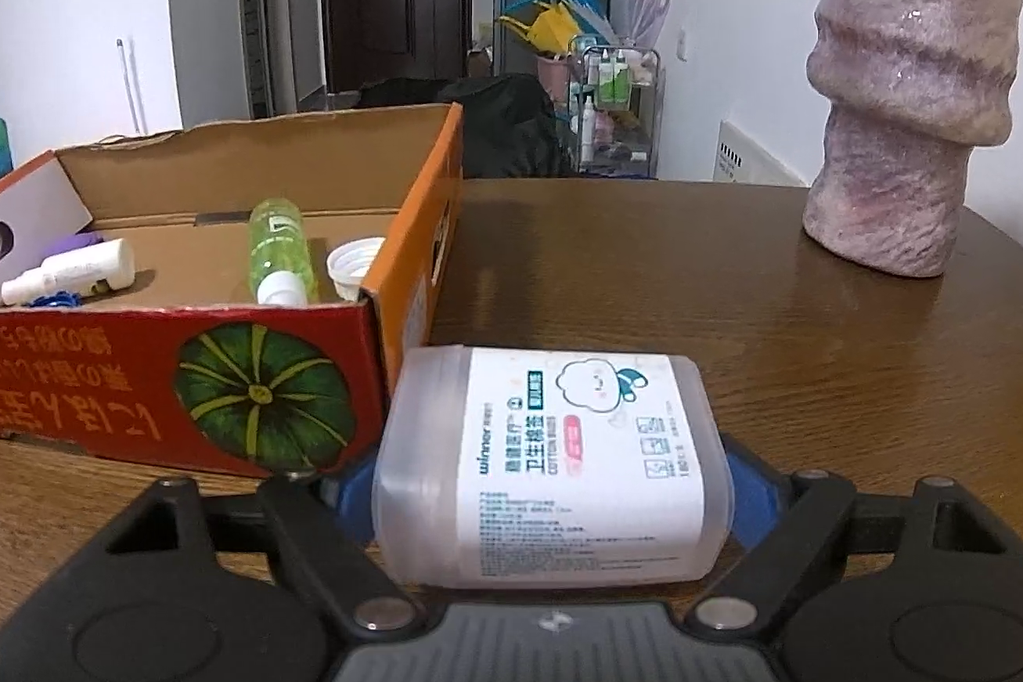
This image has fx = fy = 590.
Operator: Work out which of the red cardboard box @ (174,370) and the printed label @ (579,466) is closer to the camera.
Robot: the printed label
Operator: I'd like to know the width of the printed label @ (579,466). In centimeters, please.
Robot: roughly 5.0 cm
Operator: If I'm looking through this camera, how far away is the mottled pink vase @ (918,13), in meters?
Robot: roughly 0.230 m
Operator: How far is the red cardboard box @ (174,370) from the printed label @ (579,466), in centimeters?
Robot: roughly 12.0 cm
